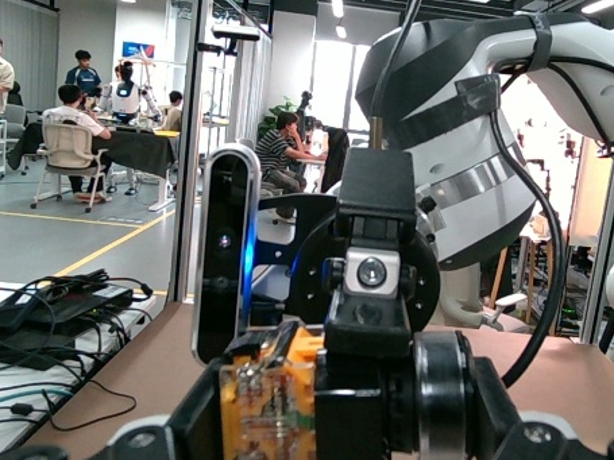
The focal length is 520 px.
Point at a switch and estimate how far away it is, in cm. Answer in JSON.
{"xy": [267, 412], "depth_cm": 13.3}
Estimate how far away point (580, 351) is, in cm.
147.8
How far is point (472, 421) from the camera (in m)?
0.13
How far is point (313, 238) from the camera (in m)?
0.24
